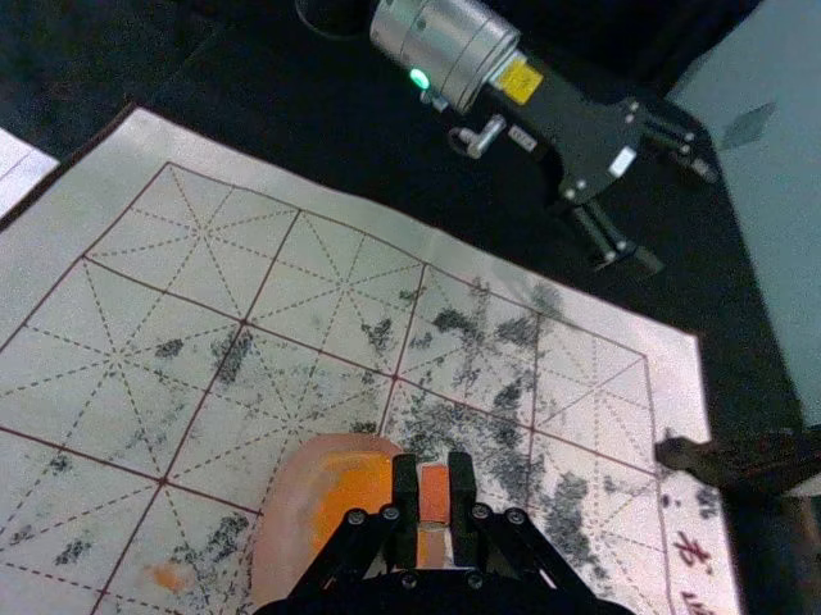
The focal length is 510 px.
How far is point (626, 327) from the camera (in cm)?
41.4
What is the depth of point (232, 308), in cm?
30.7
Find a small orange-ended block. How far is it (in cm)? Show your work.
Position in the image: (434, 492)
Endpoints: (434, 465), (434, 522)
Size in pixels = 522 − 465 = 57 px
Real size ≈ 1.6 cm
Depth = focal length × real size / size in pixels = 510 × 1.6 / 57 = 14.3 cm
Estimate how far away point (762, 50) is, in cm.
64.8
